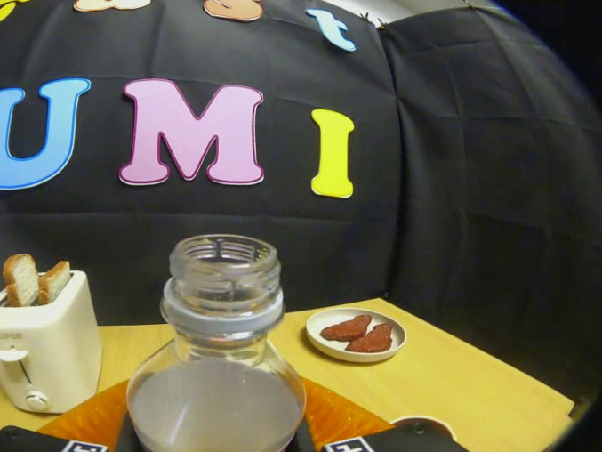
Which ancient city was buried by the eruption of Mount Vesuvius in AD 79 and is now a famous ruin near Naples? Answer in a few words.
Pompeii
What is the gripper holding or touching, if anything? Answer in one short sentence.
It appears to be holding a clear open bottle with cloudy greyish contents.
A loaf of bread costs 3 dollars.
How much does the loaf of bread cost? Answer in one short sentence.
The loaf of bread costs 3 dollars.
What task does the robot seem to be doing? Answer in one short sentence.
It seems to be moving or pouring from a clear bottle at a table set with breakfast food.
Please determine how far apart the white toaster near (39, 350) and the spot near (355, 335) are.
50.1 cm
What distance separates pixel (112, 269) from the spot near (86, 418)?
56.3 cm
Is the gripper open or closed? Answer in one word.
Closed
